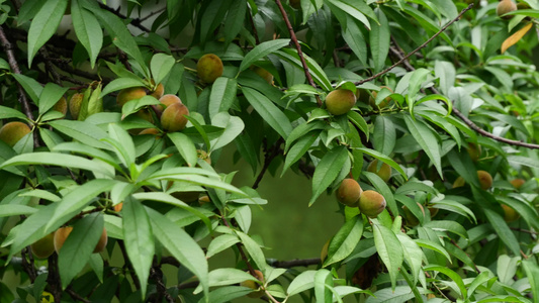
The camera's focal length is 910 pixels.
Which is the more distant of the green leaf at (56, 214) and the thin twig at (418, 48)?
the thin twig
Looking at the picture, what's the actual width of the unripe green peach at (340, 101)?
0.040 m
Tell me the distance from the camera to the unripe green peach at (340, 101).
1.167 m
